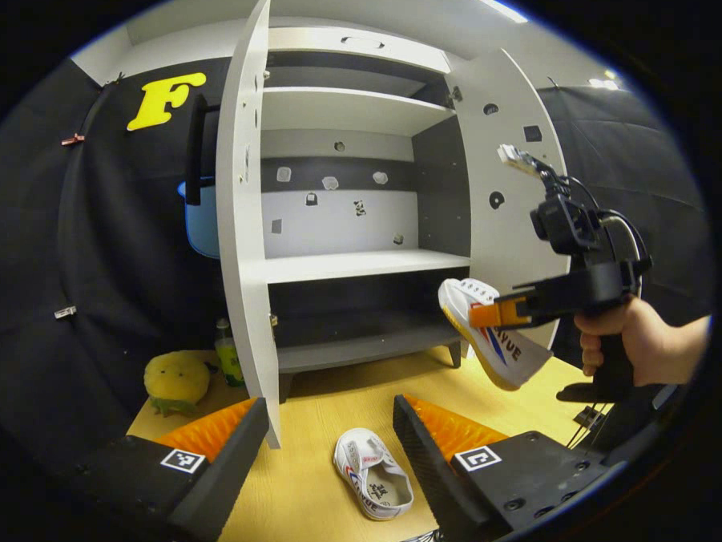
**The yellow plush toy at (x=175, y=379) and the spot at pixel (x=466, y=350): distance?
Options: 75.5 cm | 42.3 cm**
75.5 cm

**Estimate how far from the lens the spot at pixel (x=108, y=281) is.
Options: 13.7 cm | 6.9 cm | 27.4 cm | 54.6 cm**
54.6 cm

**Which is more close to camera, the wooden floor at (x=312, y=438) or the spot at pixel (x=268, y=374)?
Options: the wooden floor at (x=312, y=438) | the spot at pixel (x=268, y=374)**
the spot at pixel (x=268, y=374)

